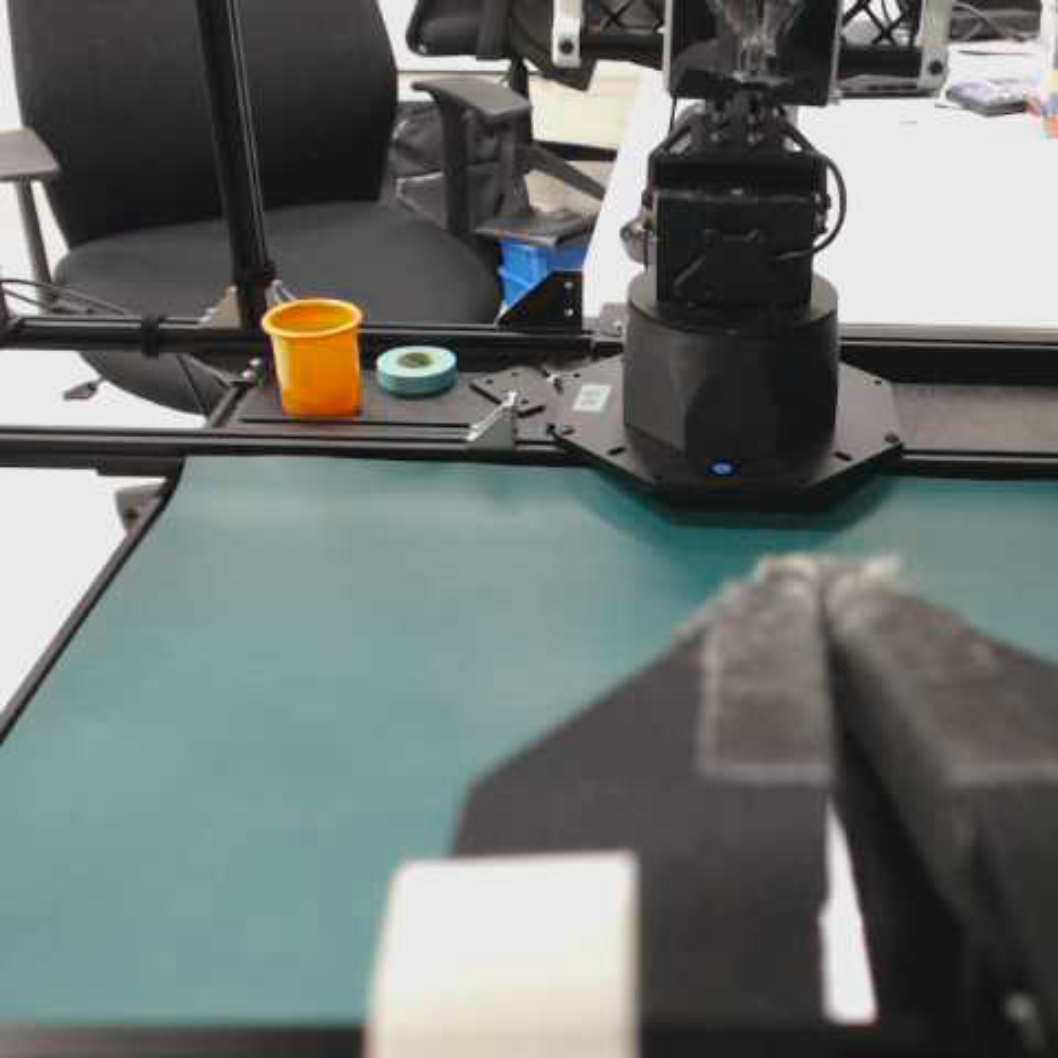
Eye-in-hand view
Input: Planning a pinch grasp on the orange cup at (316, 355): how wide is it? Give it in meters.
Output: 0.048 m
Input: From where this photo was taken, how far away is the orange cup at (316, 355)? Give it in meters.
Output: 0.806 m
